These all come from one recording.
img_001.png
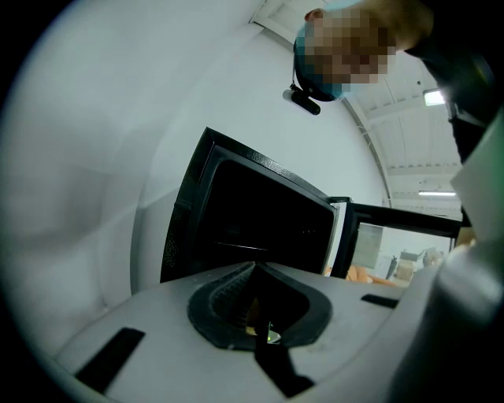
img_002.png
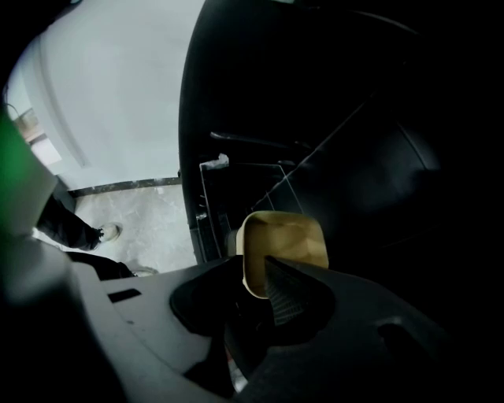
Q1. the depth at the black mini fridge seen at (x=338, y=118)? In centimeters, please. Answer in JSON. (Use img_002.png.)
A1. {"estimate_cm": 19.6}

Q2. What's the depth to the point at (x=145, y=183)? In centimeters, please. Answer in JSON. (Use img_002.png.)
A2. {"estimate_cm": 63.1}

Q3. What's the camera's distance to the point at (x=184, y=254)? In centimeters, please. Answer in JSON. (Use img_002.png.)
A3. {"estimate_cm": 61.0}

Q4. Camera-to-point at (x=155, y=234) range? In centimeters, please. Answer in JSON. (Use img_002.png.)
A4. {"estimate_cm": 58.5}

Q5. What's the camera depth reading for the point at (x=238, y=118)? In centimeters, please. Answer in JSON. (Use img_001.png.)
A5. {"estimate_cm": 53.2}

